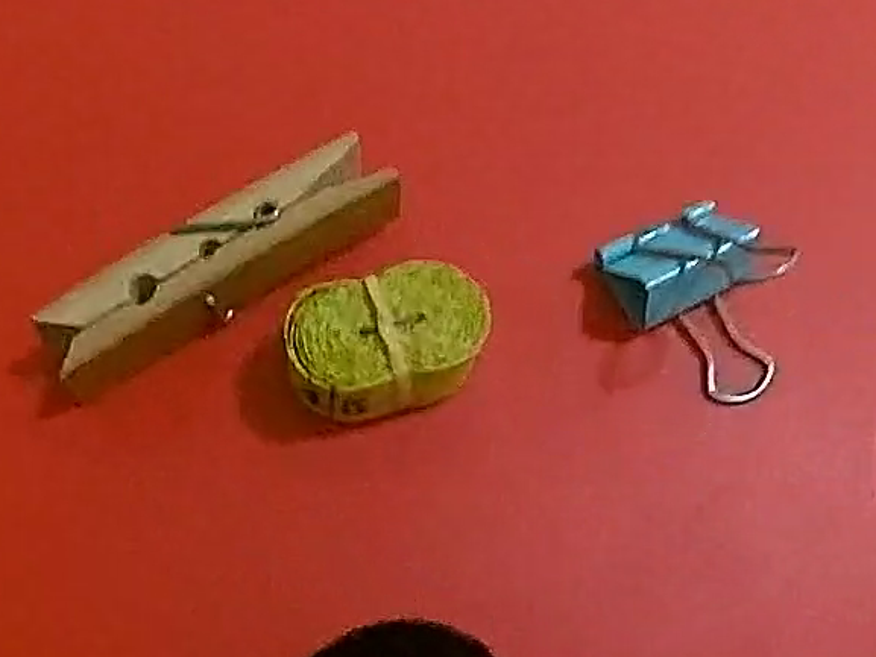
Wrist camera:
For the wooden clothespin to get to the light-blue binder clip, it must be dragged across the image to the right.
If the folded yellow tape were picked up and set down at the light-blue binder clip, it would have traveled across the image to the right.
